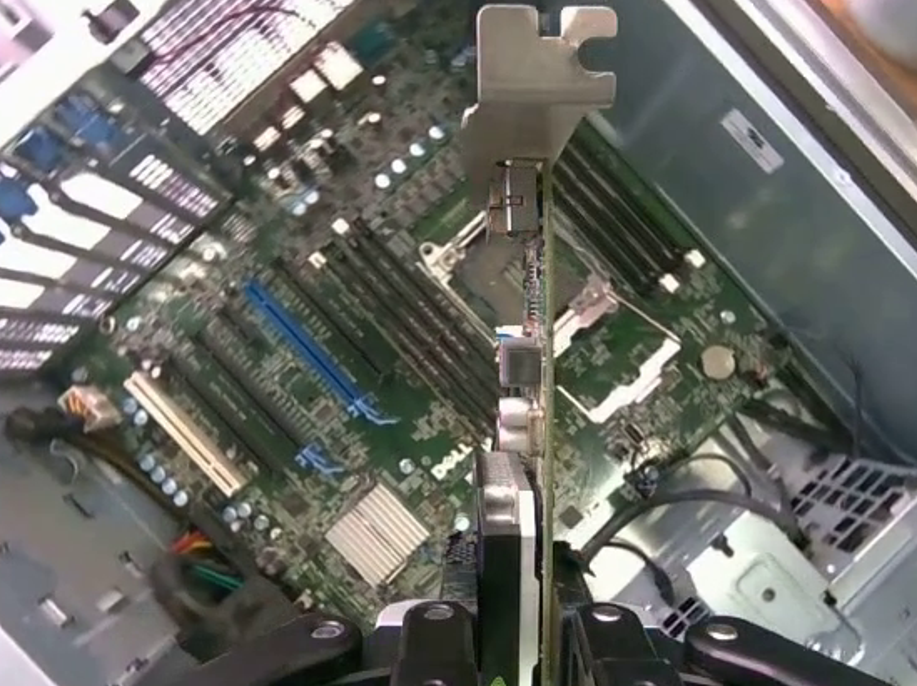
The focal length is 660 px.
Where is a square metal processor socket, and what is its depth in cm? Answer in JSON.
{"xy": [613, 337], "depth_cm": 38.1}
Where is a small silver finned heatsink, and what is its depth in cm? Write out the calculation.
Position in the image: (376, 539)
Opposite edges: (352, 508), (405, 564)
Span in the image = √((405 − 352)² + (564 − 508)²) = 77 px
Physical span ≈ 4.3 cm
Depth = focal length × physical span ÷ span in the image = 660 × 4.3 ÷ 77 = 36.9 cm
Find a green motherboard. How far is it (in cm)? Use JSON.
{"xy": [281, 456], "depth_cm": 37.4}
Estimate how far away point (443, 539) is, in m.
0.374
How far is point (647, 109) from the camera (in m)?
0.322
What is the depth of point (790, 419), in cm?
39.3
